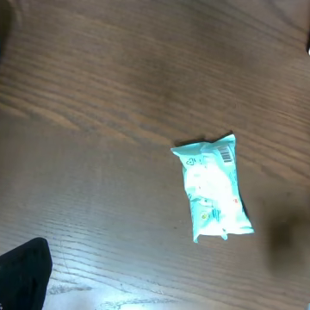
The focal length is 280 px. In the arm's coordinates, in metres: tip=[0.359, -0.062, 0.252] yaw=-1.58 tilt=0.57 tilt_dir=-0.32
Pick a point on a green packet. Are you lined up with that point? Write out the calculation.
Green packet: pixel (213, 189)
Spot straight below the gripper: (139, 199)
Gap right in the picture ≈ 0.085 m
Gap up in the picture ≈ 0.014 m
Picture right, in the arm's axes = (cos(yaw), sin(yaw)) = (cos(-1.58), sin(-1.58)) = (-0.009, -1.000)
Picture up, in the arm's axes = (-sin(yaw), cos(yaw)) = (1.000, -0.009)
Move = gap right × picture right + gap up × picture up = 0.085 × (-0.009, -1.000) + 0.014 × (1.000, -0.009) = (0.013, -0.085) m
Goal = tip + move = (0.359, -0.062) + (0.013, -0.085) = (0.372, -0.147) m
Length of the move = √(0.013² + (-0.085)²) = 0.086 m
Lined up (within 0.02 m)? 0.086 ≥ 0.02, so no
